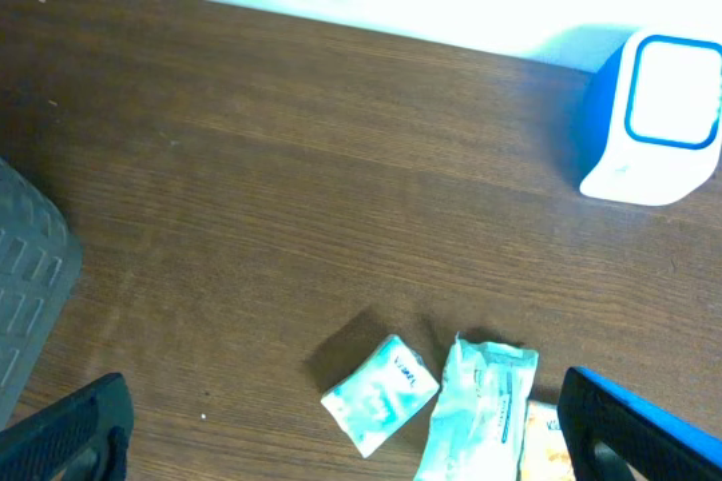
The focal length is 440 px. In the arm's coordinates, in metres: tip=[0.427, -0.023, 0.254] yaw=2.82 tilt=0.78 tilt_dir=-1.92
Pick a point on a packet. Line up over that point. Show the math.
Packet: at (376, 400)
Spot straight below the gripper: (338, 390)
Error right in the image ≈ 0.028 m
Error up in the image ≈ -0.007 m
Image right, in the arm's axes = (cos(yaw), sin(yaw)) = (cos(2.82), sin(2.82)) = (-0.949, 0.316)
Image up, in the arm's axes = (-sin(yaw), cos(yaw)) = (-0.316, -0.949)
Move = error right × image right + error up × image up = 0.028 × (-0.949, 0.316) + (-0.007) × (-0.316, -0.949) = (-0.024, 0.015) m
Goal = tip + move = (0.427, -0.023) + (-0.024, 0.015) = (0.403, -0.008) m
Length of the move = √((-0.024)² + 0.015²) = 0.028 m
Lined up already (within 0.02 m)? 0.028 ≥ 0.02, so no
